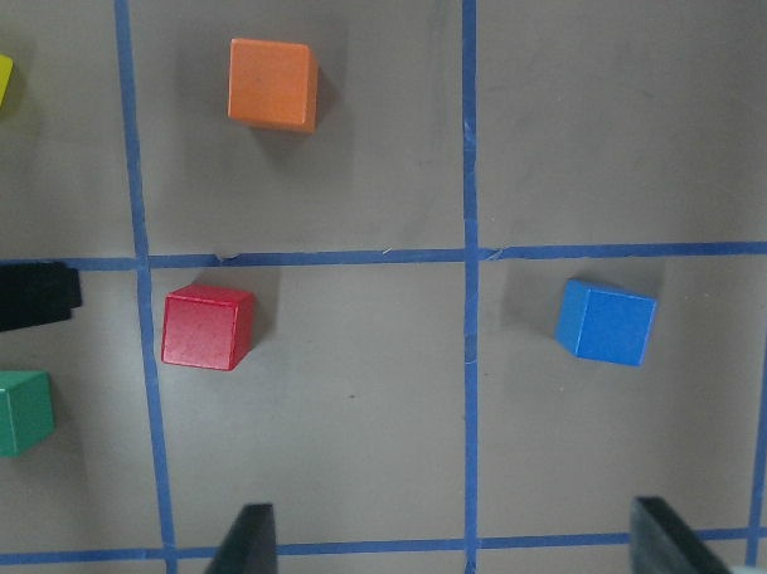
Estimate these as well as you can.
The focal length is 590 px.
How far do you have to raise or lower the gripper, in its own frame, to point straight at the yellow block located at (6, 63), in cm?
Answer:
up: 19.4 centimetres
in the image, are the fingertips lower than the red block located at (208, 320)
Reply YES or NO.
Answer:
YES
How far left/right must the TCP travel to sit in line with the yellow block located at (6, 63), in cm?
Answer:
left: 28.7 centimetres
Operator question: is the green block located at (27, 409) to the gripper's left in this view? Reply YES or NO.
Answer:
YES
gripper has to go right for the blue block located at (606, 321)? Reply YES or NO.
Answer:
YES
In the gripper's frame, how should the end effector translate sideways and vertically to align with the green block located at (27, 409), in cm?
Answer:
left: 28.6 centimetres, down: 4.9 centimetres
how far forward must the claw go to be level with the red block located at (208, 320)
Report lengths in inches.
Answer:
9.3 inches
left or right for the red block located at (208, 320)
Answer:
left
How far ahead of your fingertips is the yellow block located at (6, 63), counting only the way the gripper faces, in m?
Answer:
0.261 metres
